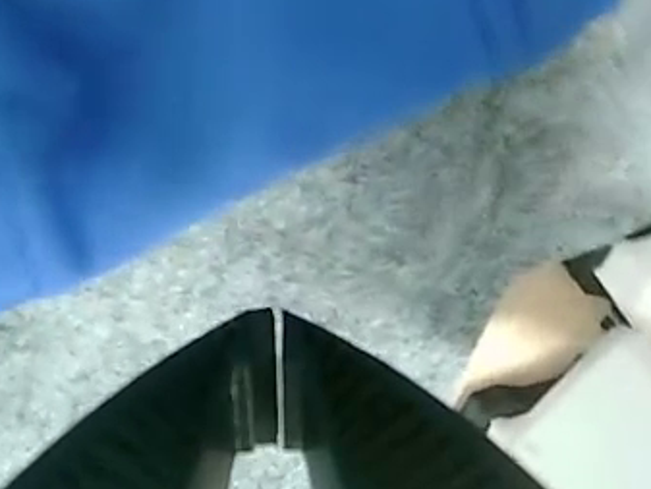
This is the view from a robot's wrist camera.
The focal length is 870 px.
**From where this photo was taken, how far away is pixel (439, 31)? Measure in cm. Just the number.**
14.3

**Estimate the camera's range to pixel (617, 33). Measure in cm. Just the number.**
16.1

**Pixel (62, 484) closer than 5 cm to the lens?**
No

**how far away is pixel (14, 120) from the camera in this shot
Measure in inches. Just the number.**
5.2

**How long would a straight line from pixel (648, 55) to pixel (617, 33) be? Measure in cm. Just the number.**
0.9

